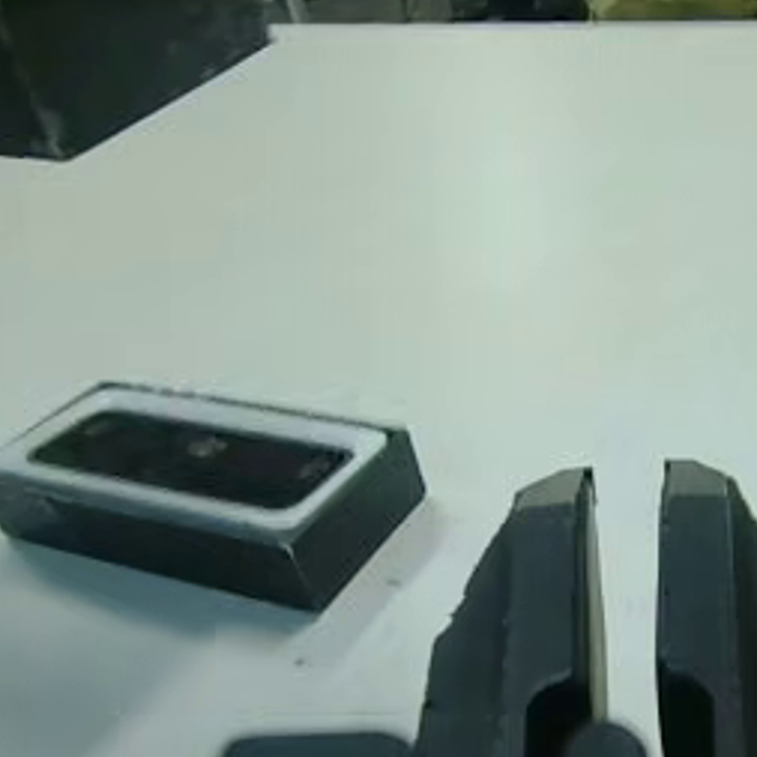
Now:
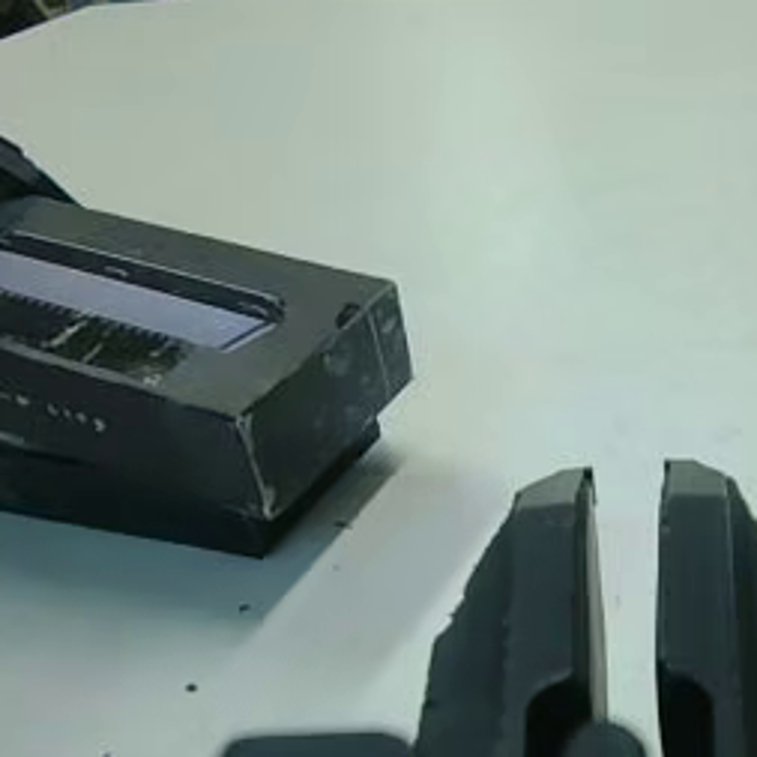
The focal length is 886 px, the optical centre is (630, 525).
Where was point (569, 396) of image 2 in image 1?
[601, 466]
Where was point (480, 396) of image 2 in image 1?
[515, 461]
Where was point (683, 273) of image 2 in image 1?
[708, 350]
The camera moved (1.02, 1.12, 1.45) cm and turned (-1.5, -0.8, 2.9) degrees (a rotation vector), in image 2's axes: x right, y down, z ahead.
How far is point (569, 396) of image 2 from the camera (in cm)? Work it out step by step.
Match in image 1: (601, 466)
Lens distortion: small
Without the rotation = (601, 466) rotated by (1.5, 0.8, -2.9) degrees = (610, 444)
Disparity in y = 444 − 396 = 48 px
Pixels from centre = 444 − 525 = -81 px
Depth = (focal length × move down − pixels from centre × move ahead) ÷ disparity = (886 × 1.12 − (-81) × 1.45) ÷ 48 = (992.32 − (-117.45)) ÷ 48 = 1109.77 ÷ 48 = 23.1 cm
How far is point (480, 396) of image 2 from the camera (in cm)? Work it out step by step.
Match in image 1: (515, 461)
Lens distortion: small
Without the rotation = (515, 461) rotated by (1.5, 0.8, -2.9) degrees = (524, 443)
Disparity in y = 443 − 396 = 47 px
Pixels from centre = 443 − 525 = -82 px
Depth = (focal length × move down − pixels from centre × move ahead) ÷ disparity = (886 × 1.12 − (-82) × 1.45) ÷ 47 = (992.32 − (-118.9)) ÷ 47 = 1111.22 ÷ 47 = 23.6 cm
